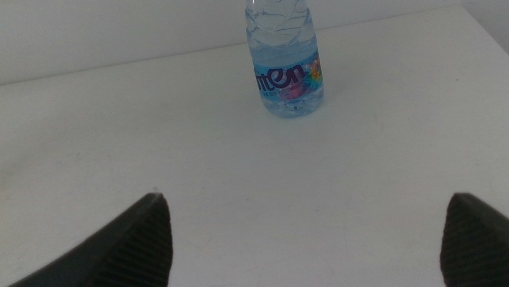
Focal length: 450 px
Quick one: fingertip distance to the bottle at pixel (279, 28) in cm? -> About 30.6 cm straight-line.
